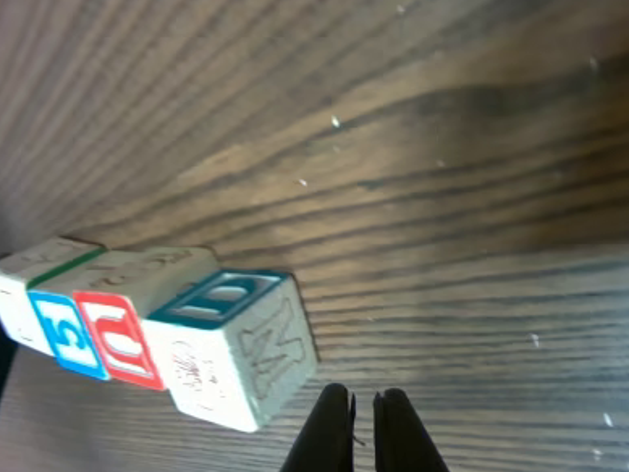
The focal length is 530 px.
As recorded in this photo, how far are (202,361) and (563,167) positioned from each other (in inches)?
3.72

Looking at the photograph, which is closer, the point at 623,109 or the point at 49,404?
the point at 623,109

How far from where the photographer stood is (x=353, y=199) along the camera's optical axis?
123 millimetres

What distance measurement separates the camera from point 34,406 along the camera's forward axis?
0.332 m

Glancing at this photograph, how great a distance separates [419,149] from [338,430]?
0.059 metres

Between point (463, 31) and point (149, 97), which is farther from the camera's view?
point (149, 97)

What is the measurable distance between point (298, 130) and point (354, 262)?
0.035 meters

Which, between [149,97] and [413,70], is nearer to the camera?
[413,70]

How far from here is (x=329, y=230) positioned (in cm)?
13.2

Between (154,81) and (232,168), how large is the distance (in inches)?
1.29

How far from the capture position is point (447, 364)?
12.7cm

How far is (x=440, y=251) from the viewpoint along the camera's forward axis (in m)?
0.115

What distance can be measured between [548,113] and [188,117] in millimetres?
95

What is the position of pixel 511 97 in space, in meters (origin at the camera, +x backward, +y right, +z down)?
(-0.091, 0.036, -0.025)

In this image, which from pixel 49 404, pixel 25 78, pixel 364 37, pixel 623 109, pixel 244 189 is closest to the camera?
pixel 623 109

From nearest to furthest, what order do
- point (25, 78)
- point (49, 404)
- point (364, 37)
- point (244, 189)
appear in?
1. point (364, 37)
2. point (244, 189)
3. point (25, 78)
4. point (49, 404)

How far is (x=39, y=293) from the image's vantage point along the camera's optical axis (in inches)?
6.90

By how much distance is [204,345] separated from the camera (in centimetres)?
13.1

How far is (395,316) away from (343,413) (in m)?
0.053

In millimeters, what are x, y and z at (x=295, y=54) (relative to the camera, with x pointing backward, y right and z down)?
(-116, -4, -40)

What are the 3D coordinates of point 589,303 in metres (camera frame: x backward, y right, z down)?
(-0.098, 0.054, 0.013)

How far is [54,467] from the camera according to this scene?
36.1 cm

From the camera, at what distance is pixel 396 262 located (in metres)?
0.123
